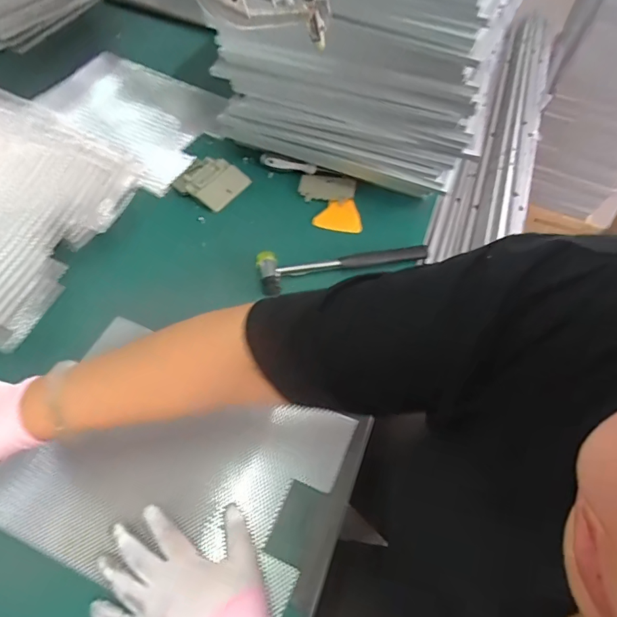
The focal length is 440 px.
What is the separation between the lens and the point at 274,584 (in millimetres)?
422

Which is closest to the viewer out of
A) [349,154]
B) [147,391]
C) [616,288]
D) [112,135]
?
[616,288]

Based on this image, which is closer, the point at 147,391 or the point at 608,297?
the point at 608,297

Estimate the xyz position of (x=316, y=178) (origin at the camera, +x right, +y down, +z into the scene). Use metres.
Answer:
(0.014, -0.208, 0.714)

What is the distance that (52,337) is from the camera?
1.882ft

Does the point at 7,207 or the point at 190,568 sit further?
the point at 7,207

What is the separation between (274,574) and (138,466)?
0.19 m

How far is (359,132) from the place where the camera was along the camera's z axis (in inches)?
24.61

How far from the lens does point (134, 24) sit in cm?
94.0

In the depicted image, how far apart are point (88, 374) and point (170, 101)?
0.64 metres

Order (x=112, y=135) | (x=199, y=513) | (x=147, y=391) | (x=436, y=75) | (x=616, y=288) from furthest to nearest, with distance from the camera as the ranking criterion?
(x=112, y=135) > (x=436, y=75) > (x=199, y=513) > (x=147, y=391) > (x=616, y=288)

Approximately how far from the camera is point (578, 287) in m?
0.22

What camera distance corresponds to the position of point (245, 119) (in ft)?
2.17

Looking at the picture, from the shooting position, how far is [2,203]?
537 mm

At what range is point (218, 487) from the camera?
1.539 feet

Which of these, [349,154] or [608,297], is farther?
[349,154]

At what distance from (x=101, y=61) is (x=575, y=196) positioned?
1.50 m

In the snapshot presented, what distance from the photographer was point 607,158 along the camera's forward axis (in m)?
1.40

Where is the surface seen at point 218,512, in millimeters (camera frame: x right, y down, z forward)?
(-93, 209, 456)

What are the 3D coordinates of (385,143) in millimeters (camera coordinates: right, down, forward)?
(108, -233, 626)

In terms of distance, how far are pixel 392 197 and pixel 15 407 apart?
57.7 cm

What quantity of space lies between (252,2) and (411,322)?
1.553 feet
